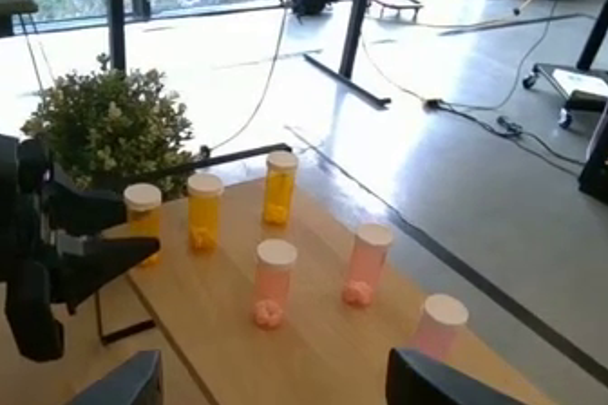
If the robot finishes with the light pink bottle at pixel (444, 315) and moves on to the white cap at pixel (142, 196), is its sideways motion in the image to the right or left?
Left.

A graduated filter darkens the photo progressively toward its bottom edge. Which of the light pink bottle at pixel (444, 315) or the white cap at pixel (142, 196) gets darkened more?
The light pink bottle.

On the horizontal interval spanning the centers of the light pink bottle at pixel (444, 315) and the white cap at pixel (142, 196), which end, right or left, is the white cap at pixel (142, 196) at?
Left.

